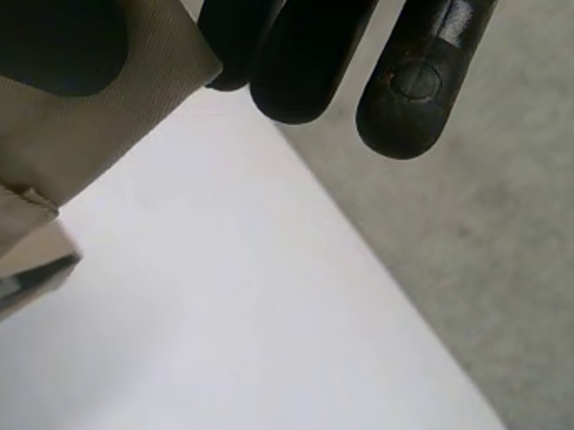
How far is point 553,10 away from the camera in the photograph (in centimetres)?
68.5

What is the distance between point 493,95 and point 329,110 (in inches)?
7.19

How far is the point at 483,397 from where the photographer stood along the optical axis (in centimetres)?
81.3

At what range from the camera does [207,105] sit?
0.639 m

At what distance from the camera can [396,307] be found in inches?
29.61

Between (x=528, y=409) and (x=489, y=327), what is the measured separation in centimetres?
10.5

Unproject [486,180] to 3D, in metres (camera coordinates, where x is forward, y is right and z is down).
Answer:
(0.762, 0.218, -0.040)

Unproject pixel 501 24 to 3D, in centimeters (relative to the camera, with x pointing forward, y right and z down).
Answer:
(70.4, 22.3, -20.1)

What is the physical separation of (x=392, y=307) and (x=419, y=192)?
0.140 meters

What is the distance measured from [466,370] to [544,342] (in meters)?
0.098

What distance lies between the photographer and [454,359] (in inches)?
33.07

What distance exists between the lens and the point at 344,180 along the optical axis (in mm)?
818

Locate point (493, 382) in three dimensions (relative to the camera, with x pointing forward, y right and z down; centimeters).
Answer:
(83.4, 23.7, 19.3)

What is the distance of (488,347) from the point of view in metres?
0.820

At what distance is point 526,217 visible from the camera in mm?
759

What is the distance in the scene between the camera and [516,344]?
2.642 feet
